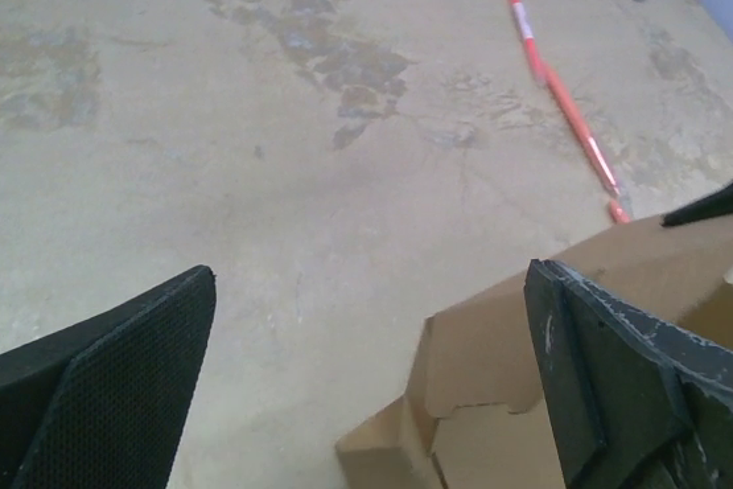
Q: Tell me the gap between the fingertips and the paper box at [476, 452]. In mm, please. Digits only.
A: 212
